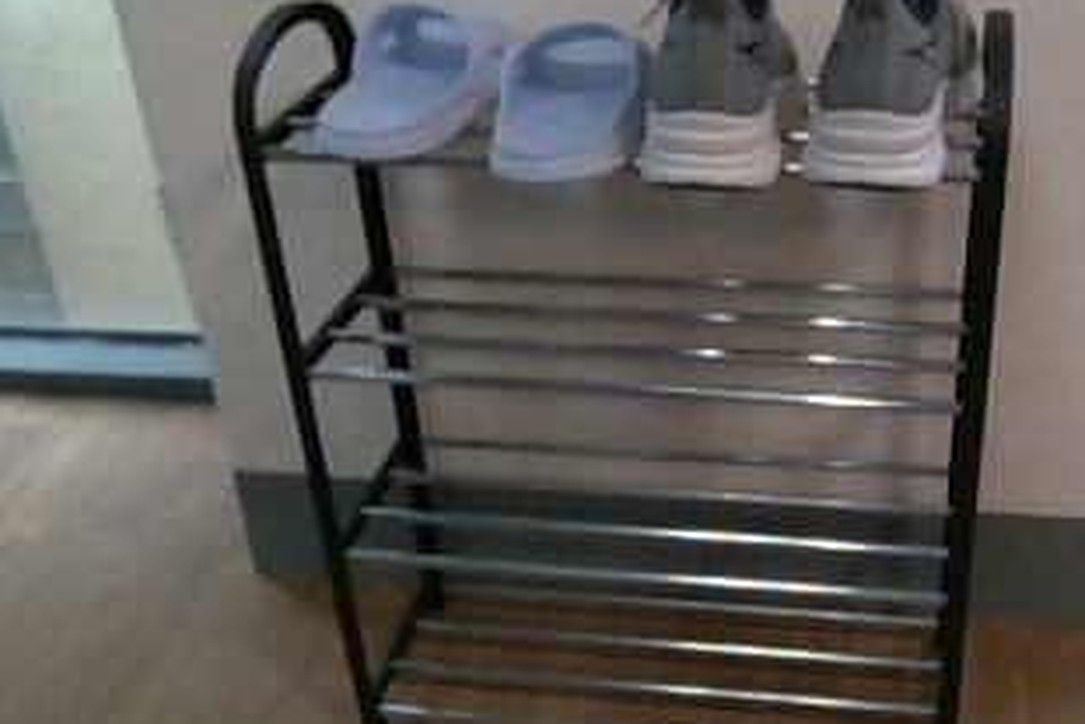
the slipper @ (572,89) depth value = 92 cm
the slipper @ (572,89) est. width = 9 cm
